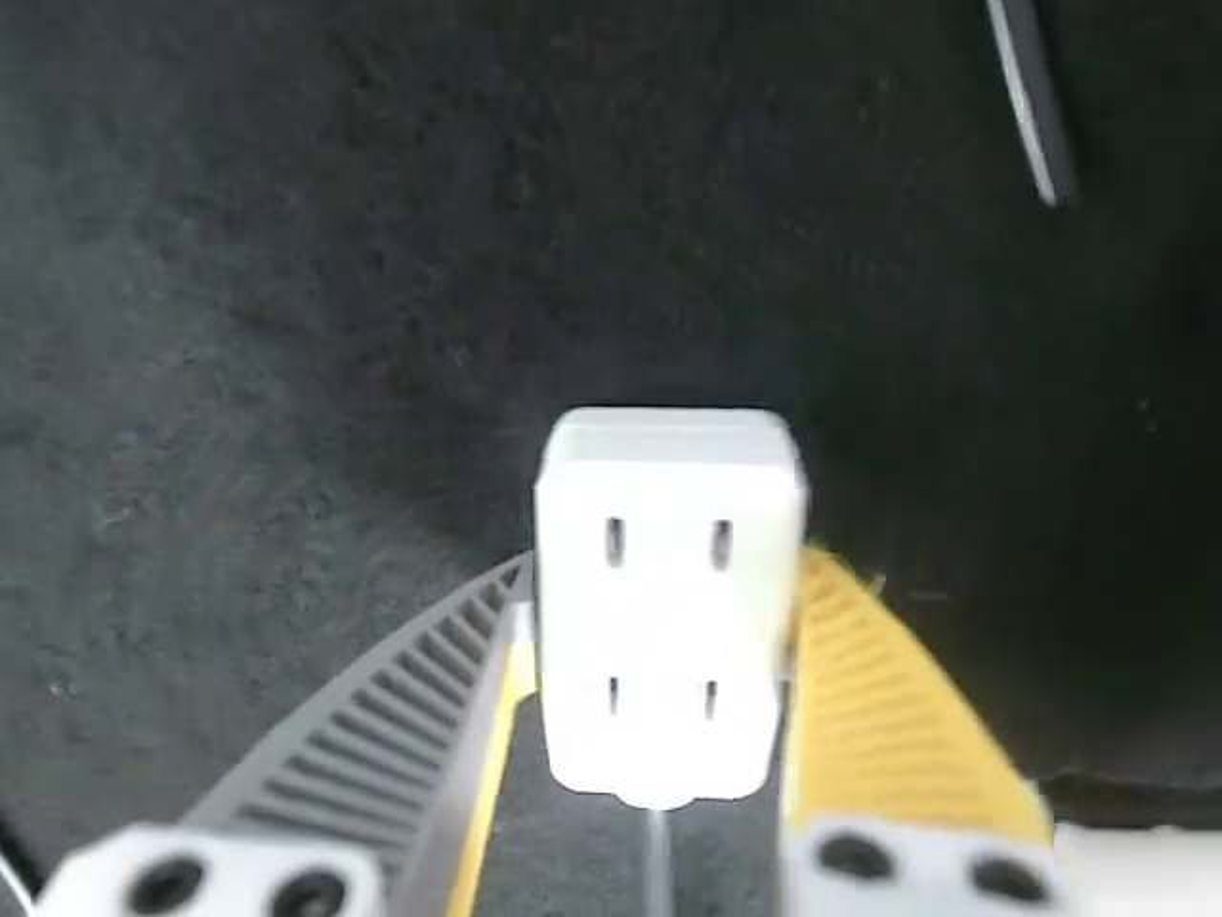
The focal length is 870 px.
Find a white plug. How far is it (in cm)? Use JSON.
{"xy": [669, 511], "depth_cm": 10.0}
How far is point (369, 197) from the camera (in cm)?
10.7
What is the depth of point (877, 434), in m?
0.117
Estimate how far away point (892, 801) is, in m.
0.081
